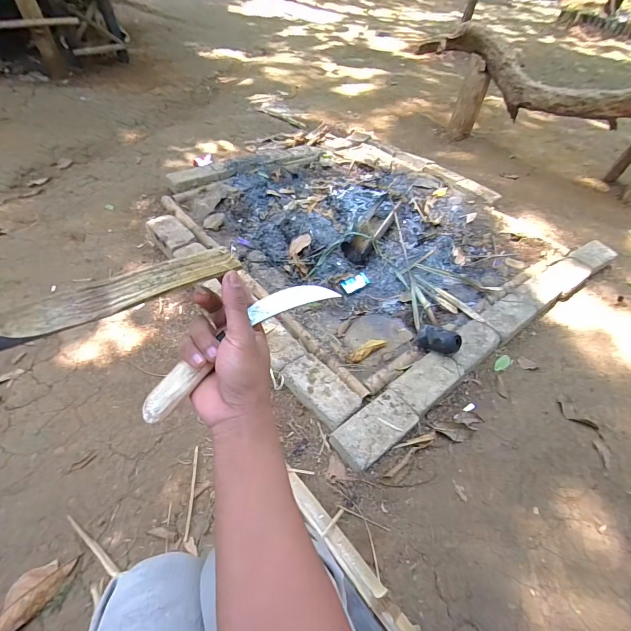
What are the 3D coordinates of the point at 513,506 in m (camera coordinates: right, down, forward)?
(0.460, 0.444, 0.848)

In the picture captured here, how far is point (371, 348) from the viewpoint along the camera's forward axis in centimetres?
103.6

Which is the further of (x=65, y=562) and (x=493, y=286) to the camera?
(x=493, y=286)

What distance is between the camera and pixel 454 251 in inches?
62.62

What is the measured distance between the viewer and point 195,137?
2.250m

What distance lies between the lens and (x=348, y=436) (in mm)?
845

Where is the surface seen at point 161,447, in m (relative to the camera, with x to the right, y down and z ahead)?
(-0.374, 0.320, 0.885)

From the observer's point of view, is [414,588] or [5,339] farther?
[414,588]

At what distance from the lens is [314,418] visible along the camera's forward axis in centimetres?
90.6

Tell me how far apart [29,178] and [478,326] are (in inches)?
85.13

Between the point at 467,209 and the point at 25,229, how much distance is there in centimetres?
192.3

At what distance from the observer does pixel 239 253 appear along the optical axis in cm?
136.8

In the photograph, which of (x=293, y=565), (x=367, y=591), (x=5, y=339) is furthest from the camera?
(x=367, y=591)

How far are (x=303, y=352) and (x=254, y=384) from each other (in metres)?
0.696

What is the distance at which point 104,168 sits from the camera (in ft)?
6.240

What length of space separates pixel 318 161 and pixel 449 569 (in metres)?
1.816

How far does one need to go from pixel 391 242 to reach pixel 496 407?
748mm

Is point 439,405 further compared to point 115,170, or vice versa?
point 115,170

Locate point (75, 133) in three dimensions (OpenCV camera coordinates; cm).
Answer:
(-144.1, -109.7, 219.3)

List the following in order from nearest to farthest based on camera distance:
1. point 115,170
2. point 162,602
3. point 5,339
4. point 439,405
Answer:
point 5,339, point 162,602, point 439,405, point 115,170

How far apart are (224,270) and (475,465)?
2.768ft

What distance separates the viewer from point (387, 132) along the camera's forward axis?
2638 mm

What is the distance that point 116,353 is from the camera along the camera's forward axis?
1.067 metres
